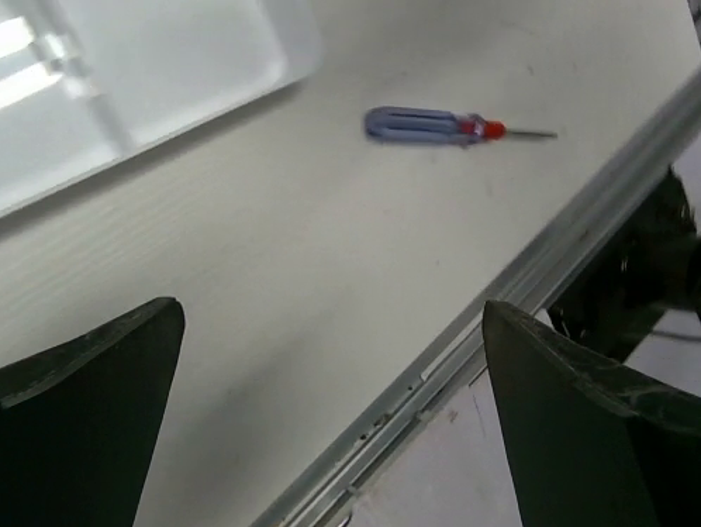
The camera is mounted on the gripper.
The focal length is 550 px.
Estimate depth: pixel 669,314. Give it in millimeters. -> 523 millimeters.
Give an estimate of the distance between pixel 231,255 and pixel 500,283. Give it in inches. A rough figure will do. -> 8 inches.
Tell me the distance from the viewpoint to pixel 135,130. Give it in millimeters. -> 255 millimeters.
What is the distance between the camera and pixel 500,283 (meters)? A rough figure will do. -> 0.40 meters.
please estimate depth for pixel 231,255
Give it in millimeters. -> 287 millimeters.
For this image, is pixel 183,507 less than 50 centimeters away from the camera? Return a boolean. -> True
